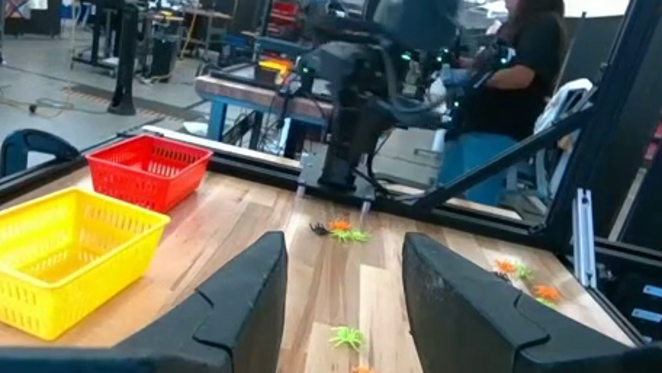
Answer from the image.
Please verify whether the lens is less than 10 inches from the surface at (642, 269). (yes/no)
No.
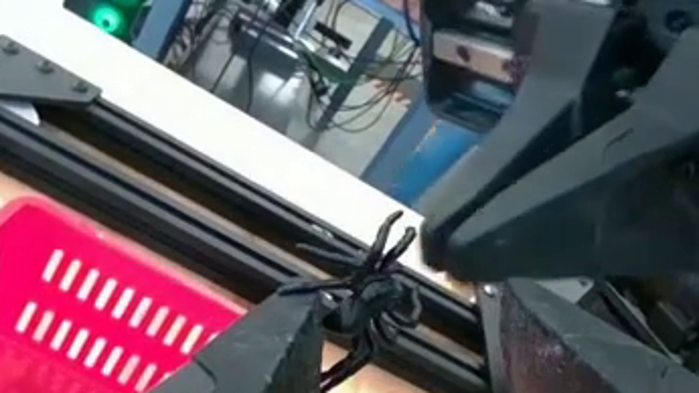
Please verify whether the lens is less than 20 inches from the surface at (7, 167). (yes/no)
Yes.
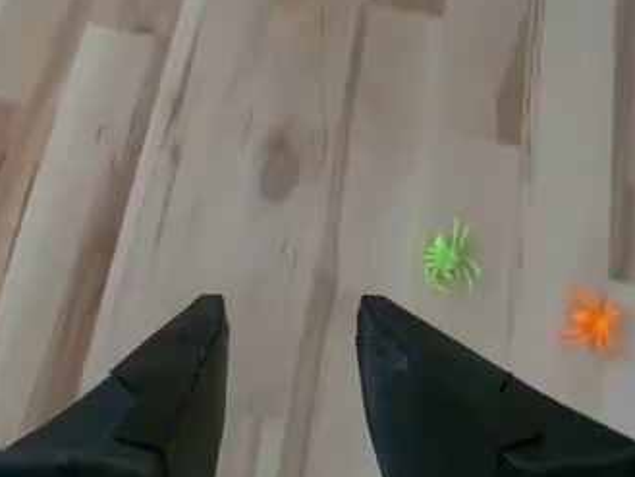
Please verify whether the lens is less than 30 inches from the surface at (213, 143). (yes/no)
Yes.
